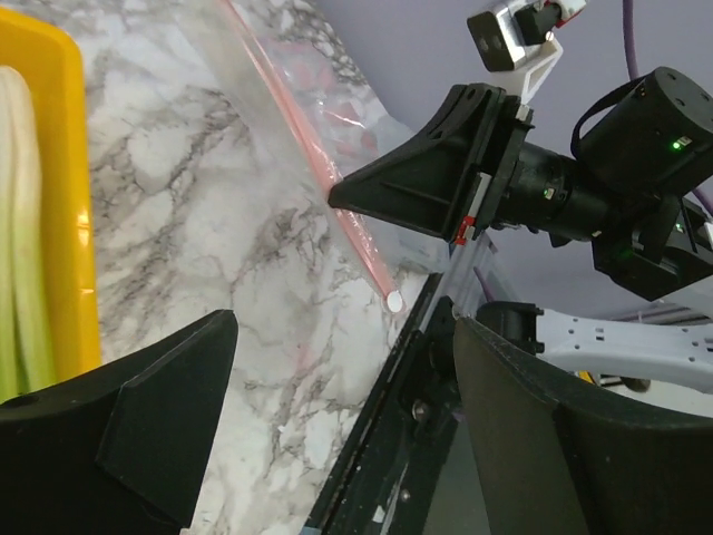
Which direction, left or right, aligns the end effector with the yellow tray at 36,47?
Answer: Easy: left.
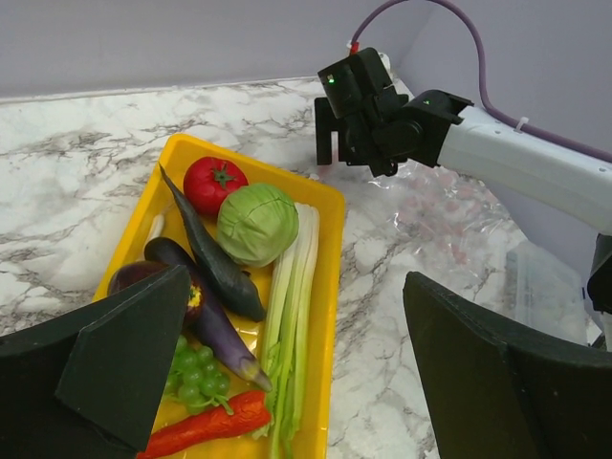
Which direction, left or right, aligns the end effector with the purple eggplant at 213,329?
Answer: Easy: left.
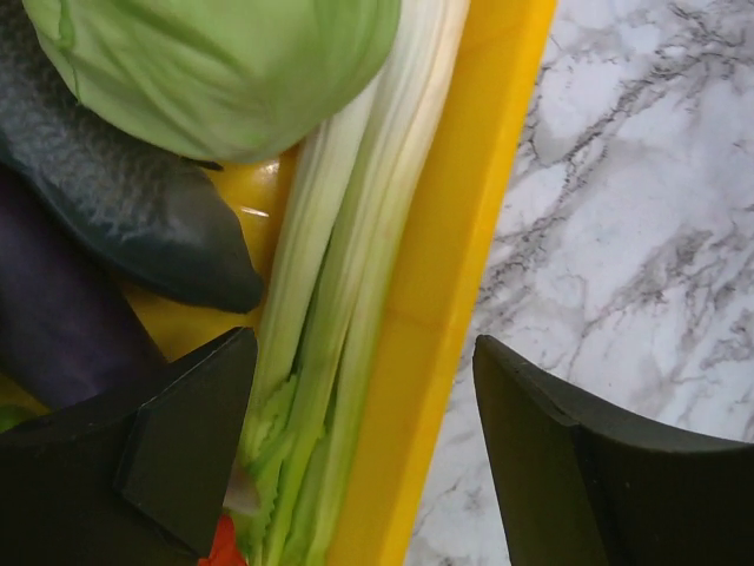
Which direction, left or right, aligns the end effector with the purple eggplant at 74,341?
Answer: Easy: left.
